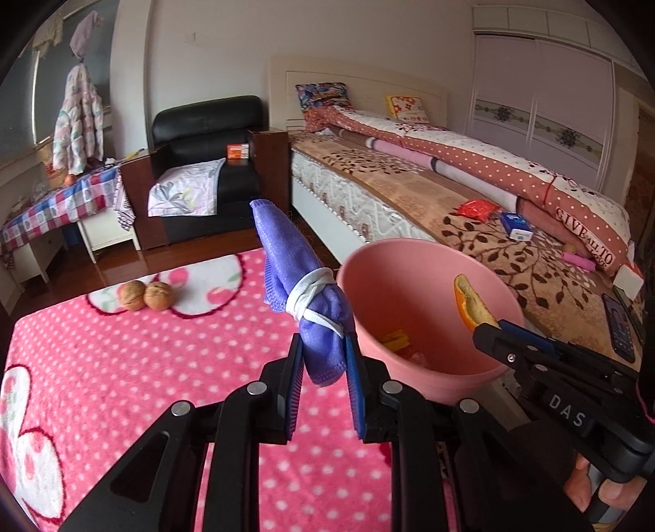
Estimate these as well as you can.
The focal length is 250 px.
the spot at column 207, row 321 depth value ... 9.7 in.
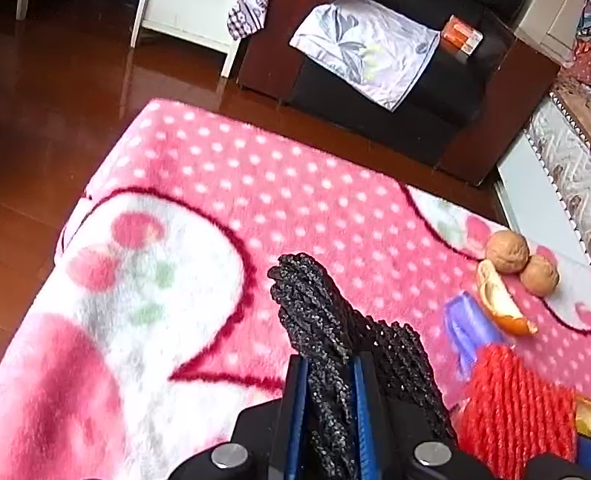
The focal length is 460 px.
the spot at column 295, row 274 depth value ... 5.9 in.
